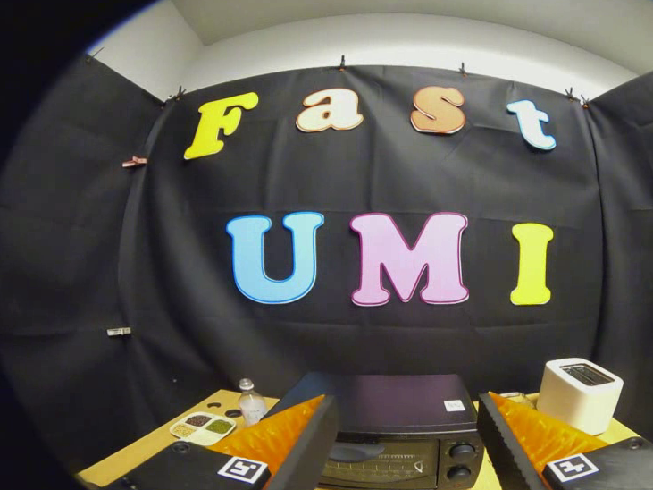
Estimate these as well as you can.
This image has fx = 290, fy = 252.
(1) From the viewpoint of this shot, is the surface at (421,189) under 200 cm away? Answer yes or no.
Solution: Yes
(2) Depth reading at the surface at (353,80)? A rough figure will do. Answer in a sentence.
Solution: The surface at (353,80) sits about 99 cm away.
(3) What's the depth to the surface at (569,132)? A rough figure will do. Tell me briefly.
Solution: Somewhere near 81 cm.
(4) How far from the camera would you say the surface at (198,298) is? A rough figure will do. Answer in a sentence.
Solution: The depth is 91 cm.
